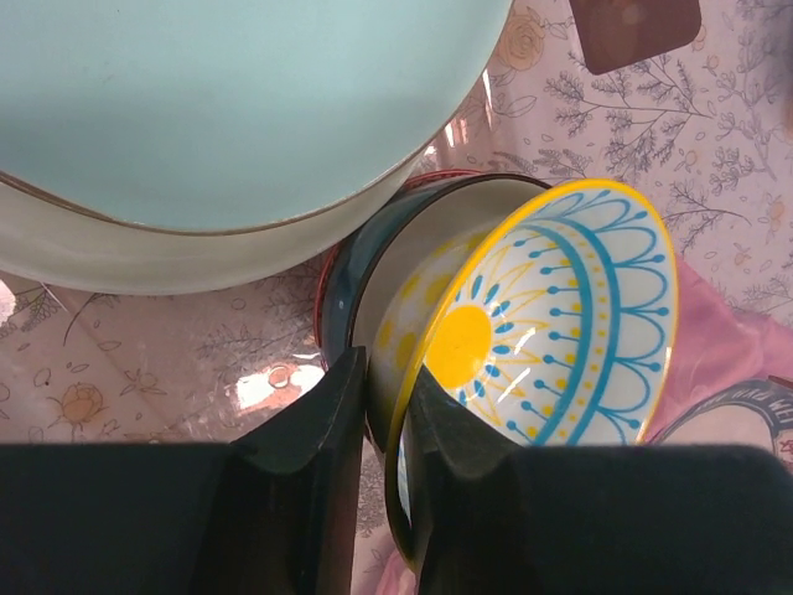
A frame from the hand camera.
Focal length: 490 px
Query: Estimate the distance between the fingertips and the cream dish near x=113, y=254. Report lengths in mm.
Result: 91 mm, roughly.
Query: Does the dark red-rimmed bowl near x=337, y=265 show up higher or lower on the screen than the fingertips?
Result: The dark red-rimmed bowl near x=337, y=265 is higher in the image.
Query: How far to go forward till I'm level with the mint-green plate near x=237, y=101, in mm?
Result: 51 mm or so.
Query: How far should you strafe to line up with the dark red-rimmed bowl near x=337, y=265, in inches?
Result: My estimate is 0.7 in left.
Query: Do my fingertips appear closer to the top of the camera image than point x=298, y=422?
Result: Yep.
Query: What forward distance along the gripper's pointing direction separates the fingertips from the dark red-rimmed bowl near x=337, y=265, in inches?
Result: Still 1.7 in.
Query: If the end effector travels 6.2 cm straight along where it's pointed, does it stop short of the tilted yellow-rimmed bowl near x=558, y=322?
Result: nope
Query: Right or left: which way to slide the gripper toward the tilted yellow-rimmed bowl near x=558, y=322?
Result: Pretty sure it's right.
